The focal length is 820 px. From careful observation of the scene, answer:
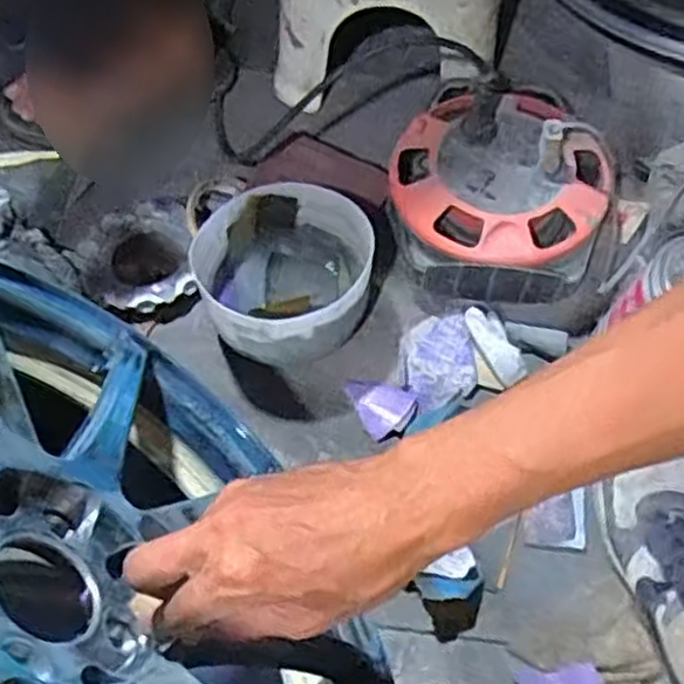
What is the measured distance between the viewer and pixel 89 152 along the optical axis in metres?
0.868

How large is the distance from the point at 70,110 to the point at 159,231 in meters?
0.167

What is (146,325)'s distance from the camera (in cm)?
78.0

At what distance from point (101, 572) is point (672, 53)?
2.653 feet

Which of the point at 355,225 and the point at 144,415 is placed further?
the point at 355,225

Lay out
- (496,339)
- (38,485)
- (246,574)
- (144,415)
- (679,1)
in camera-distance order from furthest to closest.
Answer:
(679,1), (496,339), (144,415), (38,485), (246,574)

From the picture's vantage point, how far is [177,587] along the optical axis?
0.392m

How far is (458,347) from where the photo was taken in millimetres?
762

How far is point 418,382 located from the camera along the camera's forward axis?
74.6cm

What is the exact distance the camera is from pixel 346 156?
83.4 centimetres

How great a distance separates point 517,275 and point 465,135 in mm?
141

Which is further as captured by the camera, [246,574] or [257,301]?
[257,301]

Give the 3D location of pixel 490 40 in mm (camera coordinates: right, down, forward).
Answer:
(144, -294, 806)

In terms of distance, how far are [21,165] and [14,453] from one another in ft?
1.746

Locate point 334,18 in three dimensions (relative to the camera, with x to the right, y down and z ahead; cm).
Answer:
(-0.8, -31.4, 79.4)

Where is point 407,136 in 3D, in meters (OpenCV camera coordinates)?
(0.060, -0.192, 0.767)

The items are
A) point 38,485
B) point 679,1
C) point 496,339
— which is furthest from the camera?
point 679,1

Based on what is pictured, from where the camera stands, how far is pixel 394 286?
79.3 centimetres

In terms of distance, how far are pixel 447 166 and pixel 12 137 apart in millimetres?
479

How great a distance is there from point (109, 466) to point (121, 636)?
3.69 inches

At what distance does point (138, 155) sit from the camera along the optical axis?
903 millimetres

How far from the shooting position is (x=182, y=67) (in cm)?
88.0

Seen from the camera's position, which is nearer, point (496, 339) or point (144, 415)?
point (144, 415)
